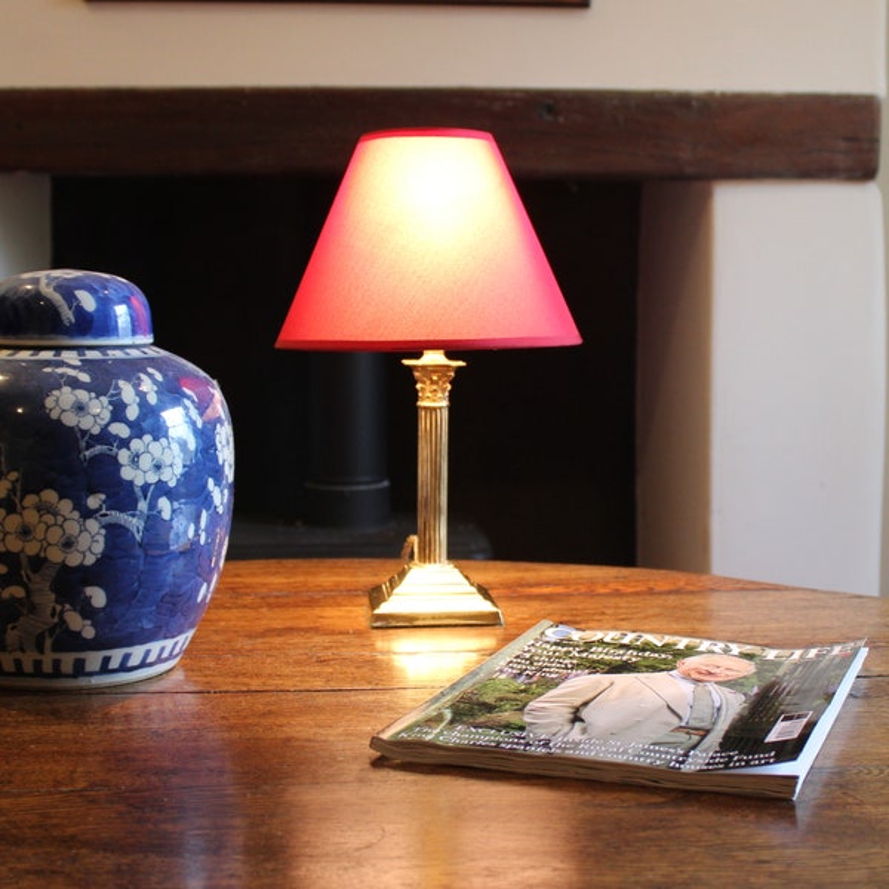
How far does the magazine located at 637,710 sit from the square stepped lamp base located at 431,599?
Around 29.3 cm, point to point.
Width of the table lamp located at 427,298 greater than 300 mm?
no
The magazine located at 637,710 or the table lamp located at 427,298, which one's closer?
The magazine, I think.
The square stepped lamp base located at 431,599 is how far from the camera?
Looks like 147.9 cm.
